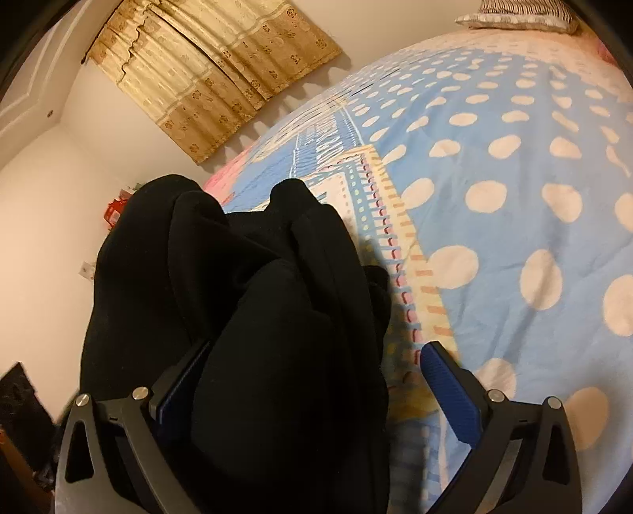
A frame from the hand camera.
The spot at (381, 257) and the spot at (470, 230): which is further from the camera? The spot at (381, 257).
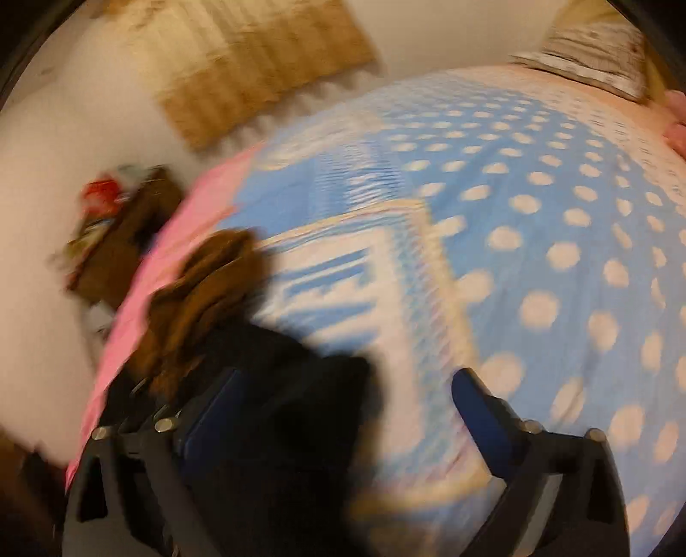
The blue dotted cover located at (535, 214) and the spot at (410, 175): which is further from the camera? The spot at (410, 175).
